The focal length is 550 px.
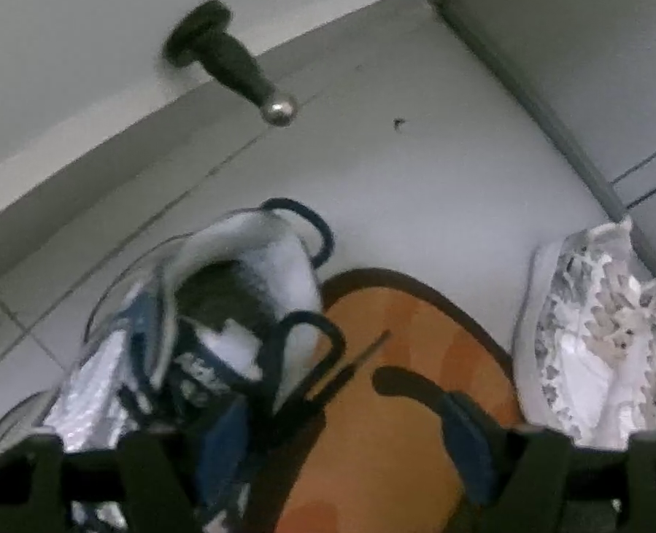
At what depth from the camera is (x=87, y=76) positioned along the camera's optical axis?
0.213 metres

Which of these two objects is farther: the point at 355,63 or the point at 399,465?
the point at 355,63

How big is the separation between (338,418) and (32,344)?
0.619 ft

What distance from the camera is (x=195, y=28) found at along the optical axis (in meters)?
0.244

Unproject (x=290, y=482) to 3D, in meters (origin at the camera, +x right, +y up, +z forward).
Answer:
(-0.022, -0.123, 0.292)

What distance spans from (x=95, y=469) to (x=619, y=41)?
877 mm

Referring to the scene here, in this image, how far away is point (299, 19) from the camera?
1.241 feet

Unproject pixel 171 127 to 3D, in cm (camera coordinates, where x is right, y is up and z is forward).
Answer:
(-9.6, 8.5, 31.6)

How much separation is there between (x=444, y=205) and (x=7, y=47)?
445 millimetres

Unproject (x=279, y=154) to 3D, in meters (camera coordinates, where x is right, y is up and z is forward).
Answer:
(-0.038, 0.088, 0.419)

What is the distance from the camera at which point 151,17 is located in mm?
217

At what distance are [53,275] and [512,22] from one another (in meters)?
0.772

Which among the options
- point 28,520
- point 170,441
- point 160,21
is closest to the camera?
point 28,520

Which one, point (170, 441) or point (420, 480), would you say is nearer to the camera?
point (170, 441)

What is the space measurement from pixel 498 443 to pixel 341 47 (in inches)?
21.54

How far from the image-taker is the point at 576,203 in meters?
0.780

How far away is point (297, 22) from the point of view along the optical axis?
0.375 meters

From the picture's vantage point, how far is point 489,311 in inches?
19.51

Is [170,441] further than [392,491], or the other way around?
[392,491]

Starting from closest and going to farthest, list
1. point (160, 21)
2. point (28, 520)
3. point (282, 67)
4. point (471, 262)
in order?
1. point (28, 520)
2. point (160, 21)
3. point (282, 67)
4. point (471, 262)

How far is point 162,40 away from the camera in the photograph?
0.798ft

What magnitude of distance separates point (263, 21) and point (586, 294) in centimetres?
38.3

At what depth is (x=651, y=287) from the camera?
551 millimetres
